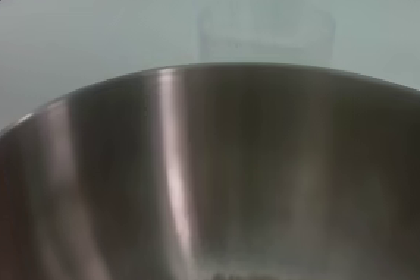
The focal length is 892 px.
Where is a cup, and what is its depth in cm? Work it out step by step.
Position in the image: (266, 28)
Opposite edges: (197, 22), (335, 28)
Size in the image = √((335 − 197)² + (28 − 22)²) = 138 px
Actual size ≈ 9.6 cm
Distance from the camera = focal length × actual size / size in the image = 892 × 9.6 / 138 = 62.1 cm
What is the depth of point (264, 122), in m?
0.392
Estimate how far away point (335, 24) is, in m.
0.628
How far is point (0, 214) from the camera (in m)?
0.331
